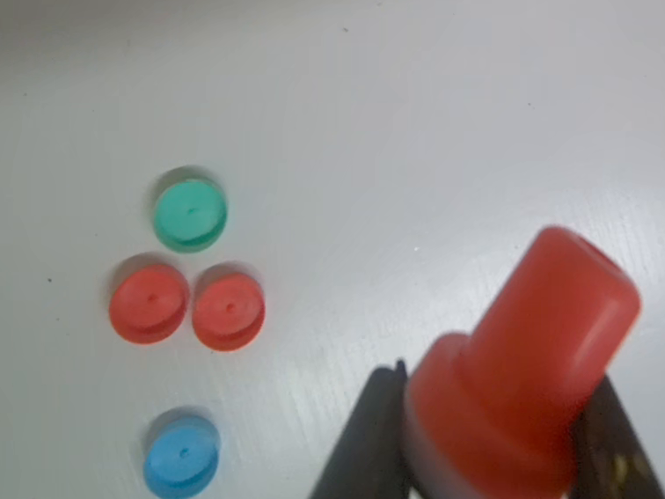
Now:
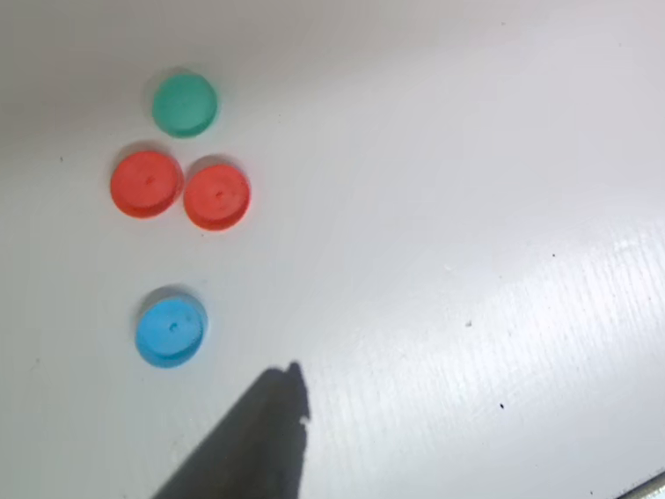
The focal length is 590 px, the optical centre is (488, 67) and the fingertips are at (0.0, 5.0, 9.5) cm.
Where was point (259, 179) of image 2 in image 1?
[272, 285]
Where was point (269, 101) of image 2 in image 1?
[281, 201]
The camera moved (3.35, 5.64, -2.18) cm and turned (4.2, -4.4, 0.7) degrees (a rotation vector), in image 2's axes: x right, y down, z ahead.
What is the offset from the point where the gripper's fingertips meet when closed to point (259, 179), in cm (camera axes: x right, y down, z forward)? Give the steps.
In image 1: (272, 285)
Lens distortion: small
Without the rotation = (272, 285) rotated by (-4.2, 4.4, -0.7) degrees = (319, 332)
Parallax in y = 332 - 179 = 153 px
Pixels from centre = 332 - 67 = 265 px
Depth = (focal length * move down - pixels from centre * move ahead) / parallax = (590 * 5.64 - 265 * (-2.18)) / 153 = (3327.6 - (-577.7)) / 153 = 3905.3 / 153 = 25.5 cm
Right of the camera: about -9.9 cm
Down from the camera: about 4.6 cm
Offset = (right, down, depth) - fingertips = (-9.9, 4.6, 25.5) - (0.0, 5.0, 9.5) = (-9.9, -0.4, 16.0) cm
Between the fingers? no
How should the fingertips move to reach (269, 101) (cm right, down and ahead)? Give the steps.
In image 1: (281, 201)
Lens distortion: small
Without the rotation = (281, 201) rotated by (-4.2, 4.4, -0.7) degrees = (329, 246)
Parallax in y = 246 - 101 = 145 px
Pixels from centre = 246 - 67 = 179 px
Depth = (focal length * move down - pixels from centre * move ahead) / parallax = (590 * 5.64 - 179 * (-2.18)) / 145 = (3327.6 - (-390.22)) / 145 = 3717.82 / 145 = 25.6 cm
Right of the camera = (x - centre x) * depth / focal length = (269 - 488) * 25.6 / 590 = -9.5 cm
Down from the camera = (y - centre y) * depth / focal length = (101 - 67) * 25.6 / 590 = 1.5 cm
Offset = (right, down, depth) - fingertips = (-9.5, 1.5, 25.6) - (0.0, 5.0, 9.5) = (-9.5, -3.5, 16.1) cm
Between the fingers? no
